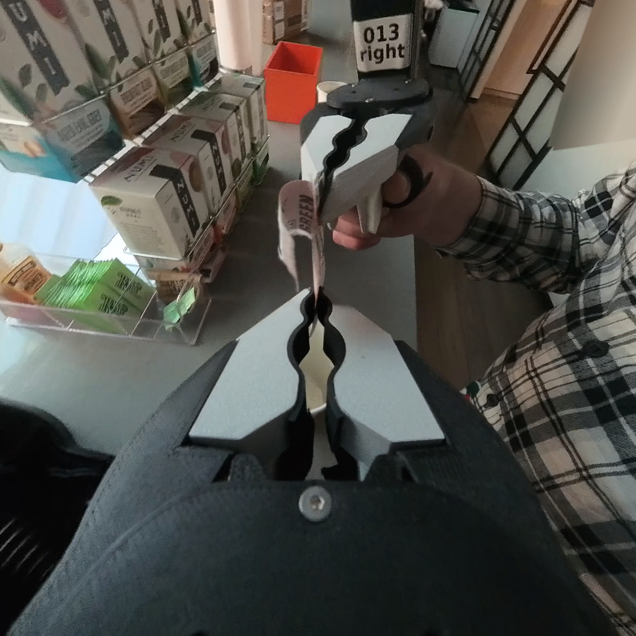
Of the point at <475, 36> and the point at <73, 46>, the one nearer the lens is the point at <73, 46>.
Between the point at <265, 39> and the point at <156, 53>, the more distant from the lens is the point at <265, 39>.
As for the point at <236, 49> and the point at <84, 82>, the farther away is the point at <236, 49>.
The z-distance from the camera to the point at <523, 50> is 372.9 cm.
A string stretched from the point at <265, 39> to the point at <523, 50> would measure 483.4 cm.
